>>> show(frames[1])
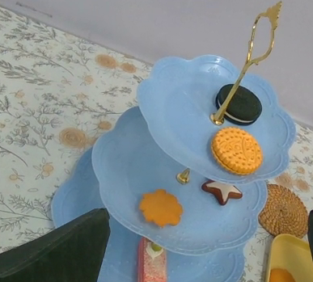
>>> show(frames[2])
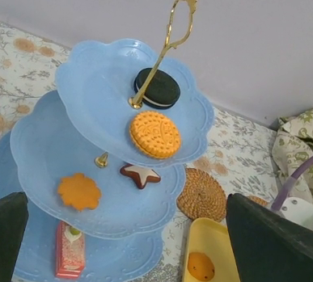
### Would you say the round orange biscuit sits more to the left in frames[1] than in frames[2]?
no

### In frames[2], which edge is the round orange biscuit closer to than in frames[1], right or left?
left

